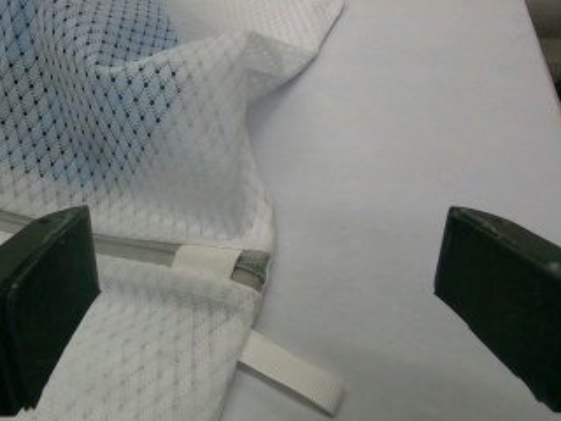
Which object, the surface at (507, 386) or the surface at (458, 142), has more distance to the camera? Answer: The surface at (458, 142).
What is the distance between the camera and the surface at (502, 379)? Answer: Approximately 12.8 cm.
Could you work out the distance between the surface at (502, 379) and the surface at (358, 302)? Answer: Approximately 5.0 cm.
